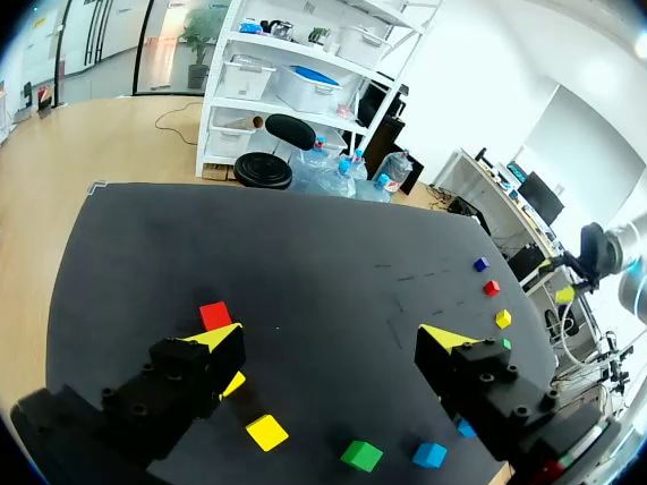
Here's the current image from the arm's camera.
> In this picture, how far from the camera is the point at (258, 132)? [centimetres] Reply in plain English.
147 cm or so.
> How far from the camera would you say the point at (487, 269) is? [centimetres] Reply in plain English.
The camera is 60 cm from the point at (487, 269).
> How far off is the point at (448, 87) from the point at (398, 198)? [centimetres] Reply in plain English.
I'd say 134 cm.
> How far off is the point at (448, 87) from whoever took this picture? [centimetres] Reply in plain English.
It's 182 cm away.
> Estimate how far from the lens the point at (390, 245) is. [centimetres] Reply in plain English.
Depth: 47 cm.
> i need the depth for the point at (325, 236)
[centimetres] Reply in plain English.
42 cm, roughly.
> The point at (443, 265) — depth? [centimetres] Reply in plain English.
Somewhere near 51 cm.
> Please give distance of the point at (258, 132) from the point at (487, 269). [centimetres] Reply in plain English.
Around 153 cm, point to point.
